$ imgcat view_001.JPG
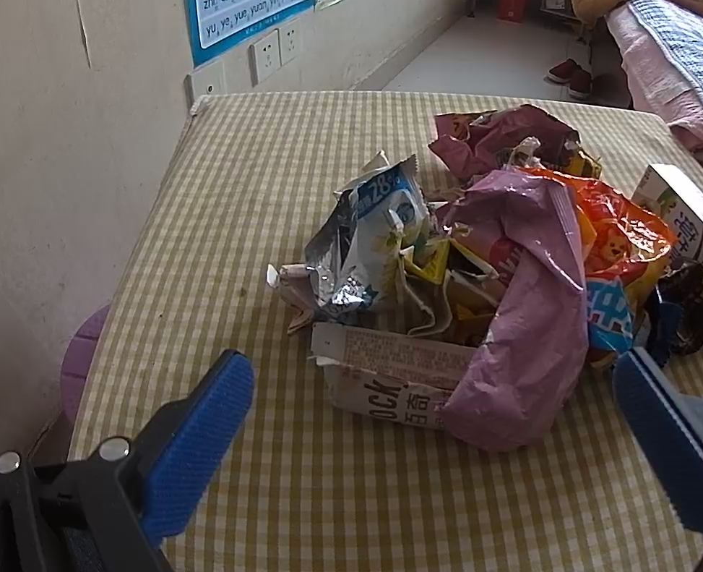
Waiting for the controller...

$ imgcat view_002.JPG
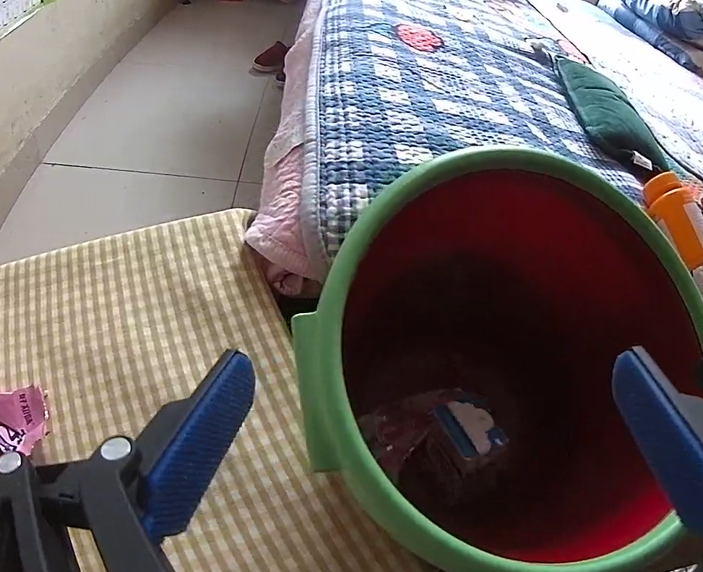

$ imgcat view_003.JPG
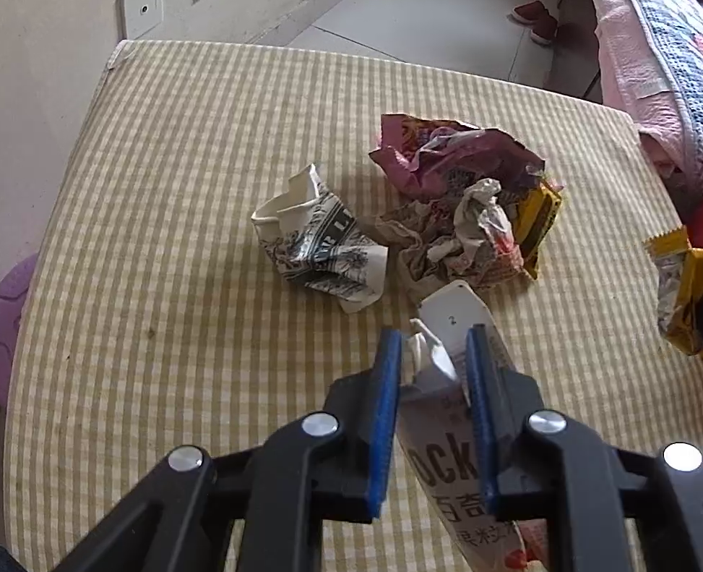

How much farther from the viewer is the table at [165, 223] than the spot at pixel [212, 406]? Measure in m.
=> 0.042
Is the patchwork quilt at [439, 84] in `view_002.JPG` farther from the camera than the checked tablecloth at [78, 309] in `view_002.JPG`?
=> Yes.
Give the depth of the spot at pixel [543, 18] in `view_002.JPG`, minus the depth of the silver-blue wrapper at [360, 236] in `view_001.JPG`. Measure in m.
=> 0.766
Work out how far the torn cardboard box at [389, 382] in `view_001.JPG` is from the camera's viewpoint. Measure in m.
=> 0.200
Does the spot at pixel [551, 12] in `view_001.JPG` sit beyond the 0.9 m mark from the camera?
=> Yes.
